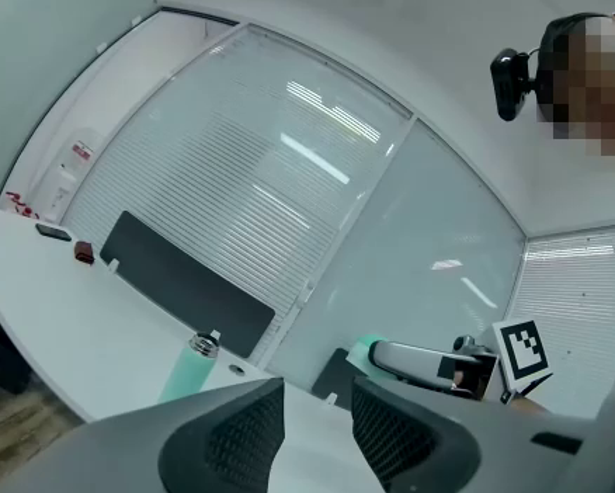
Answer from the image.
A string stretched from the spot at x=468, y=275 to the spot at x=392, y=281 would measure 54.4 cm.
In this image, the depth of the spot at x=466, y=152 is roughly 119.2 cm.
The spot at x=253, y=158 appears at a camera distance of 95.4 cm.
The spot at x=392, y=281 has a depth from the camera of 96.2 cm.
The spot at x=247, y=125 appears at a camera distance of 97.8 cm.
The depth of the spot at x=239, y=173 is 93.2 cm.
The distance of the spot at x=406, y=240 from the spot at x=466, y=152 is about 86.8 cm.
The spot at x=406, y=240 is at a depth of 101.1 cm.
